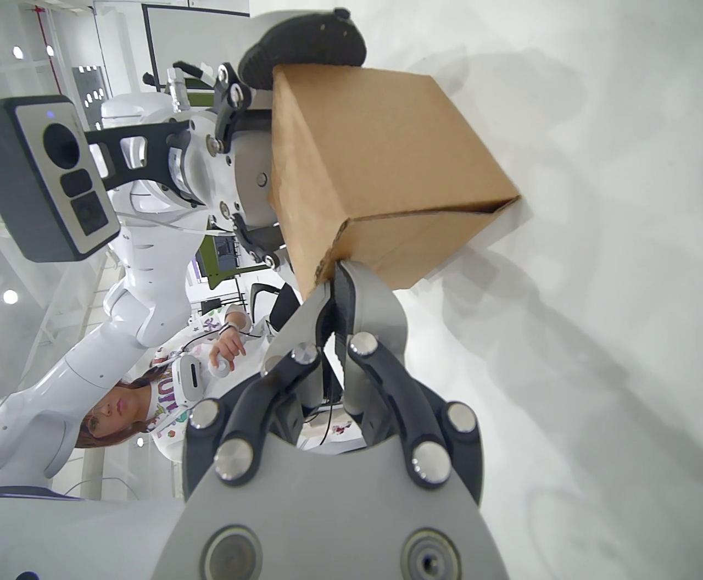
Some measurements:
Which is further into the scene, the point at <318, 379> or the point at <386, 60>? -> The point at <386, 60> is deeper.
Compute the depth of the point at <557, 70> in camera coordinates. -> Around 8.5 cm.
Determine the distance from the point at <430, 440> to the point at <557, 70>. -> Approximately 12.7 cm.
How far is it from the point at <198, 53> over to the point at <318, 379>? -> About 156.6 cm, straight-line.
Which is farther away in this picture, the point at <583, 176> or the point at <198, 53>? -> The point at <198, 53> is the more distant one.
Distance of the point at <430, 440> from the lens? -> Approximately 6.0 cm.
